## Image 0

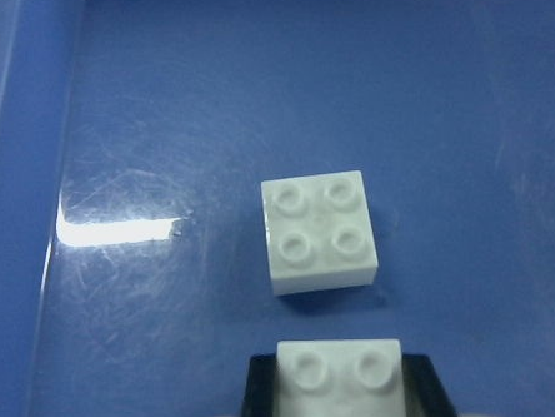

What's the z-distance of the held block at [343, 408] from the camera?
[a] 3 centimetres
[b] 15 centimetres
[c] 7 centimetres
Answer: b
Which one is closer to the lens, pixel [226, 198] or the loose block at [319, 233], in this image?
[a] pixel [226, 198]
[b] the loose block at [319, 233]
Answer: b
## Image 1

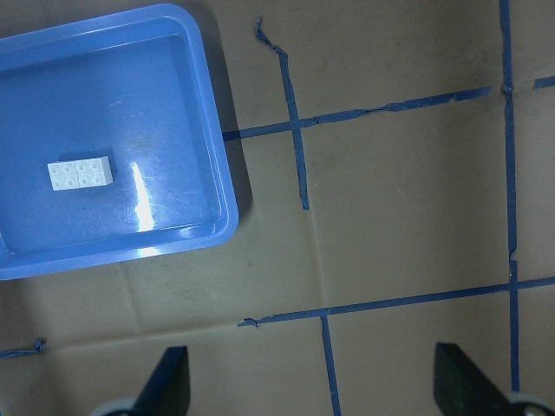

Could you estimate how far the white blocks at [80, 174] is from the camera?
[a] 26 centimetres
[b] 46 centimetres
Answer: b
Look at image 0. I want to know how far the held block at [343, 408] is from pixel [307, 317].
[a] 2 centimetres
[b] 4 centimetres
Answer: b
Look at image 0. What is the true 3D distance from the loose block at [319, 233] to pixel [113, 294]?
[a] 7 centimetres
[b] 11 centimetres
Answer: a
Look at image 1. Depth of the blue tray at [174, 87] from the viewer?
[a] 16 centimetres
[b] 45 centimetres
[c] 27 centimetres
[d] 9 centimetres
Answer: b
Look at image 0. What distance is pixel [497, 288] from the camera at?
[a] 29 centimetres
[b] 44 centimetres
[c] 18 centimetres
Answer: c
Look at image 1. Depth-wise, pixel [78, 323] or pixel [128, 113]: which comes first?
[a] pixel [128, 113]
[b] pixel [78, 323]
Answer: a
